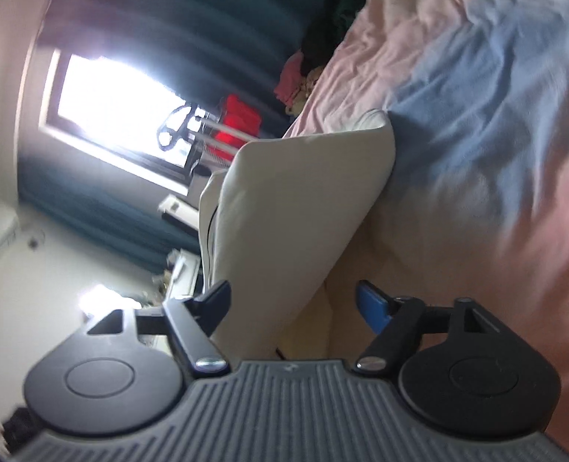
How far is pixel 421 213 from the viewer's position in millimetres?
187

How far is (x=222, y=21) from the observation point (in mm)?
1160

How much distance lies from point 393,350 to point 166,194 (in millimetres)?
2022

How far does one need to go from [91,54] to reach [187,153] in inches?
39.90

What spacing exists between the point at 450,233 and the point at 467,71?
0.168 m

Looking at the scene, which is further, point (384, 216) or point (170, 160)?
point (170, 160)

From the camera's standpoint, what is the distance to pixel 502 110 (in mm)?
140

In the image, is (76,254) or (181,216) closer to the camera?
(181,216)

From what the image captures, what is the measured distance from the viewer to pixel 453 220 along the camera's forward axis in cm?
15.8

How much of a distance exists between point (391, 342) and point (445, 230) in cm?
12.9

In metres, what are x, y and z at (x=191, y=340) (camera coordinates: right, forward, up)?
(-0.025, 0.068, -0.030)

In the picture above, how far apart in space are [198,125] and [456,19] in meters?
1.163

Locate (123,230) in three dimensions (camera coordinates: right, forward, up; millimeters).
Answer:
(-1235, 1848, -6)

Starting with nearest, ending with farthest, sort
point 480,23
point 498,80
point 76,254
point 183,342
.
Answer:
point 183,342
point 498,80
point 480,23
point 76,254

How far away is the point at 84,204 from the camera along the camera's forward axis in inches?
67.03

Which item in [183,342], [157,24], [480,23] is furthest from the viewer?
[157,24]

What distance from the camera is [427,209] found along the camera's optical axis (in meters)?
0.184

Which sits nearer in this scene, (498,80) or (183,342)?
(183,342)

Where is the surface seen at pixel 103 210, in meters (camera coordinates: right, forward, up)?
(-1.371, 1.748, 0.138)

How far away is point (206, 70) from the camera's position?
1310 millimetres

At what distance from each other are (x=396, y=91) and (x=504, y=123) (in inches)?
6.94

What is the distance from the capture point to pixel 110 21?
1.025 meters

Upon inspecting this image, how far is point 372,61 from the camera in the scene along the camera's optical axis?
354 millimetres
